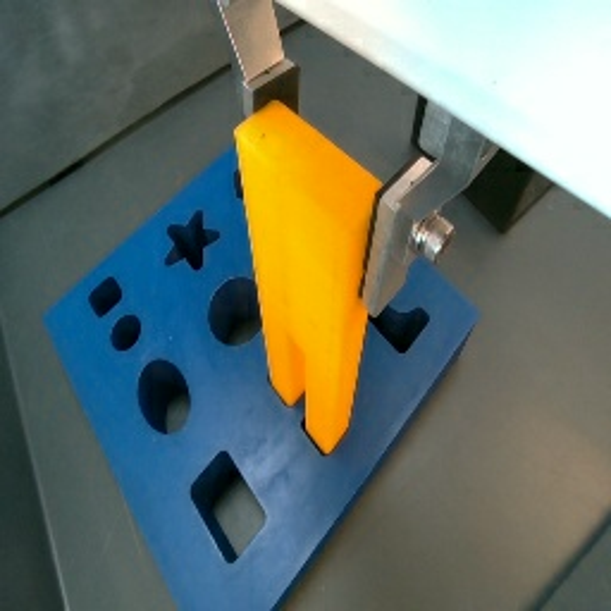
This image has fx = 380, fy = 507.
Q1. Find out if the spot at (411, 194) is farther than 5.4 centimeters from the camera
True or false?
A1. True.

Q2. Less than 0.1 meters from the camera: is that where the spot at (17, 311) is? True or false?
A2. False.

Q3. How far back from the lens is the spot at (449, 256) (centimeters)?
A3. 33.1 centimeters.

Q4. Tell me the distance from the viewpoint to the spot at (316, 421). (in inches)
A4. 8.3 inches.

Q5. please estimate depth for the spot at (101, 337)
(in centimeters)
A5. 27.1 centimeters.

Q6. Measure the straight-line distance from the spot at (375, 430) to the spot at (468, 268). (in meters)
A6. 0.162 meters.

